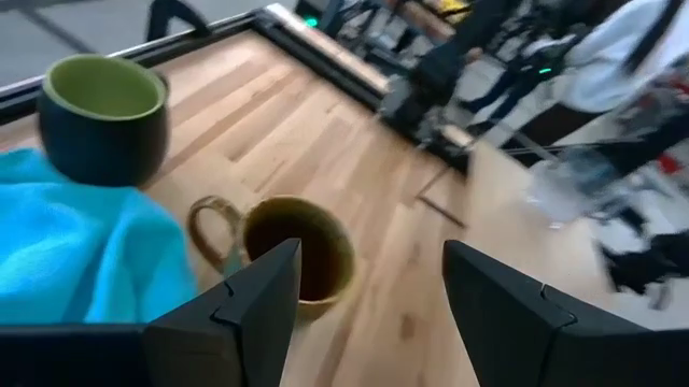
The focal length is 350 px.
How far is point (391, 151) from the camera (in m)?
0.658
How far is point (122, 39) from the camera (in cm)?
183.7
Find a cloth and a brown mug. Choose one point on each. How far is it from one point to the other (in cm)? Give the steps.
Cloth: at (94, 269), depth: about 27.7 cm
Brown mug: at (285, 216), depth: about 31.5 cm
Gap across the image: about 15.4 cm
Depth gap = 31.5 - 27.7 = 3.8 cm
Total distance = sqrt(gap across the image^2 + depth gap^2) = sqrt(15.4^2 + 3.8^2) = 15.9 cm
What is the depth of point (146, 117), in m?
0.294
